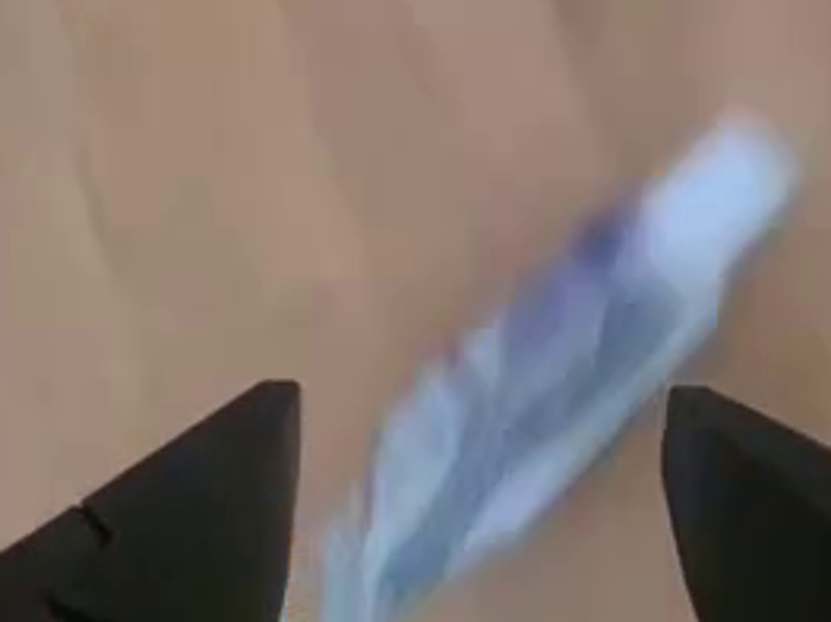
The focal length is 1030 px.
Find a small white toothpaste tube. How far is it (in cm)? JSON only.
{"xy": [516, 412], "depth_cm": 15.9}
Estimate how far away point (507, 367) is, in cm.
15.8
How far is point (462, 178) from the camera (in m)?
0.18
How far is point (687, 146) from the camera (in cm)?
16.9
